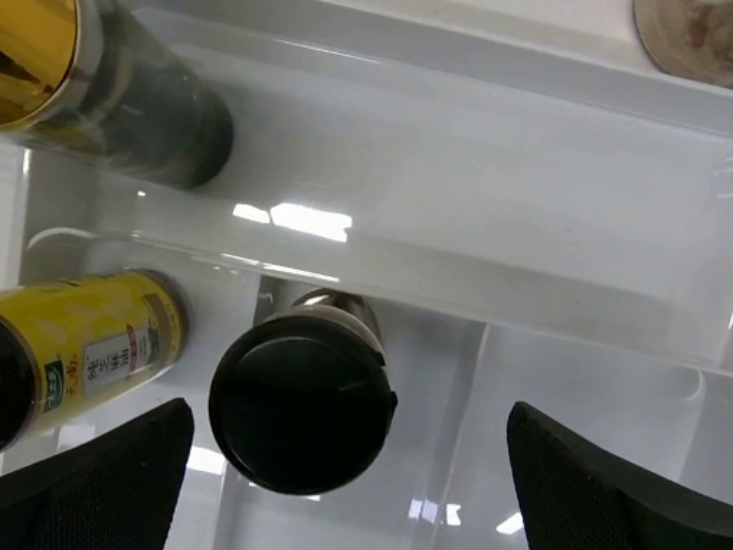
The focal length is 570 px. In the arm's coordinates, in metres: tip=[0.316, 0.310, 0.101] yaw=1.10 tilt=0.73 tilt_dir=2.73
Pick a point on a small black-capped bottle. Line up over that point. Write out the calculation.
Small black-capped bottle: pixel (303, 403)
Spot straight below the gripper: (347, 413)
Error right in the picture ≈ -0.006 m
Error up in the picture ≈ 0.010 m
Picture right, in the arm's axes = (cos(yaw), sin(yaw)) = (cos(1.10), sin(1.10)) = (0.454, 0.891)
Picture up, in the arm's axes = (-sin(yaw), cos(yaw)) = (-0.891, 0.454)
Move = error right · picture right + error up · picture up = -0.006 · (0.454, 0.891) + 0.010 · (-0.891, 0.454) = (-0.012, -0.001) m
Target = tip + move = (0.316, 0.310) + (-0.012, -0.001) = (0.304, 0.309) m
Distance to move = √((-0.012)² + (-0.001)²) = 0.012 m
Lined up to begin with (within 0.02 m)? 0.012 < 0.02, so yes
